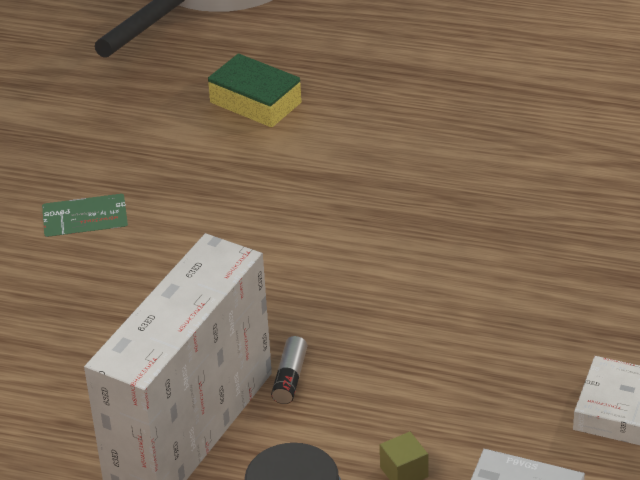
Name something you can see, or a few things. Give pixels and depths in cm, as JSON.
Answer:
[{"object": "sponge", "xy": [254, 90], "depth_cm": 205.4}, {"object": "card", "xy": [84, 215], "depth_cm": 195.8}]

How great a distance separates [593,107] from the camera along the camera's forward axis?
2.067 metres

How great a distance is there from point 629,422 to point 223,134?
605 mm

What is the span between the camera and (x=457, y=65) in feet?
7.009

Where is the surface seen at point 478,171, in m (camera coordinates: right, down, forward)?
(0.167, -0.072, 1.990)

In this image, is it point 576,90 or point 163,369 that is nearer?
point 163,369

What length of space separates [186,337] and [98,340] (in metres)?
0.244

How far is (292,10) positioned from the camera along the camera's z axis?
7.326ft

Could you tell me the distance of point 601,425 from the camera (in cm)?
168.6

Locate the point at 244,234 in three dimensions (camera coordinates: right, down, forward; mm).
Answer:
(-77, -6, 1926)

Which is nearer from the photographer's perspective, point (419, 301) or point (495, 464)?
point (495, 464)

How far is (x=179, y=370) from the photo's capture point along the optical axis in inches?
62.82

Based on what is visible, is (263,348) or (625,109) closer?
(263,348)

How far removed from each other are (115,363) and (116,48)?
599 mm

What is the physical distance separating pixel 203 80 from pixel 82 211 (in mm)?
255

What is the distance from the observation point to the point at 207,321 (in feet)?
5.300

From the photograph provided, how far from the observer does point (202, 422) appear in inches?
65.65

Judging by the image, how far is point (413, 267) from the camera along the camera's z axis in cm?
187.9
